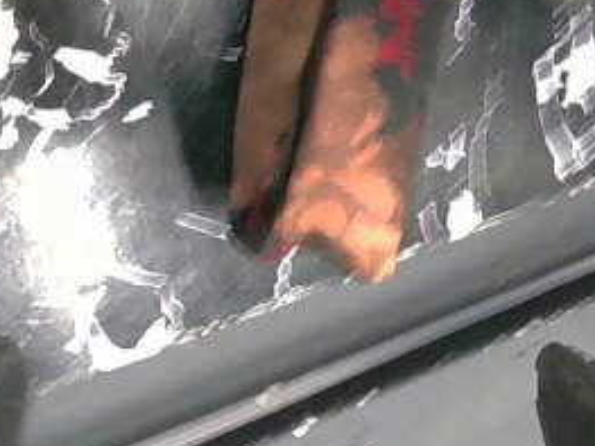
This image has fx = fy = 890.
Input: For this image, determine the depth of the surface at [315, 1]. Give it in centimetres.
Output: 21.0 centimetres
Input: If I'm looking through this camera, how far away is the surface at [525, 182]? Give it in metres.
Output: 0.277 metres
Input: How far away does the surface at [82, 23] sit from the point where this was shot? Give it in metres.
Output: 0.195 metres
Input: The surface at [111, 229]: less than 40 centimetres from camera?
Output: Yes
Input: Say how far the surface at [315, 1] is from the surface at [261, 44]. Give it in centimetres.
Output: 1.6 centimetres
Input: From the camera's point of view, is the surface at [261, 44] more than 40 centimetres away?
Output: No
